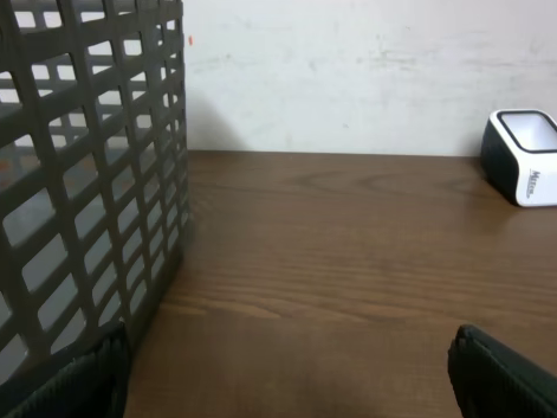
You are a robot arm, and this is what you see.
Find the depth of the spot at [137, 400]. ~263 millimeters
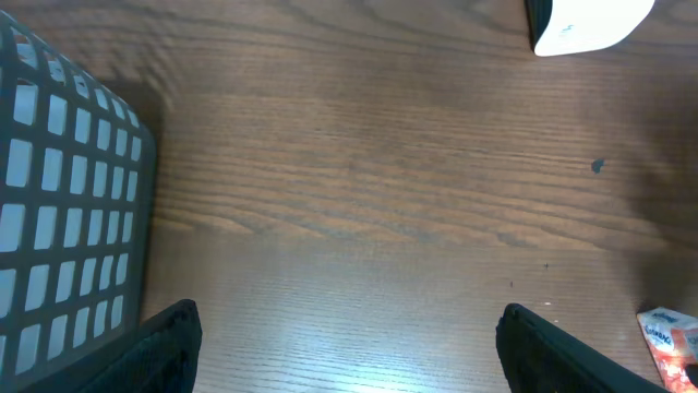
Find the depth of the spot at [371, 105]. ~363 millimeters
